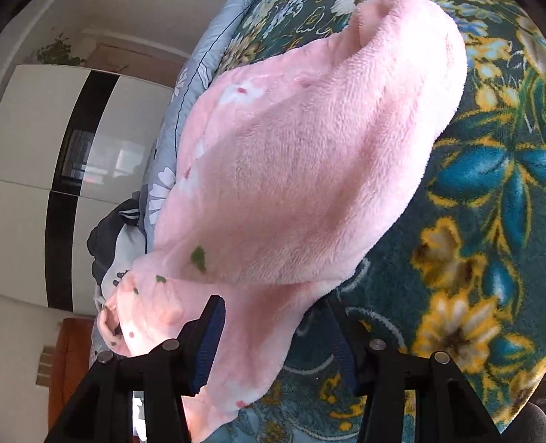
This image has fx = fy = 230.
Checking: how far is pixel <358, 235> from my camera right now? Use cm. about 8 centimetres
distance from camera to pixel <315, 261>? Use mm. about 95 millimetres
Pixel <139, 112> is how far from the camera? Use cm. about 149 centimetres
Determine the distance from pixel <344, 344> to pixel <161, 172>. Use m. about 0.56 metres
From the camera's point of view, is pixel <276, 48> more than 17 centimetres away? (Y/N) Y
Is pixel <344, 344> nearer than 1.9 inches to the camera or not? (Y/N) N
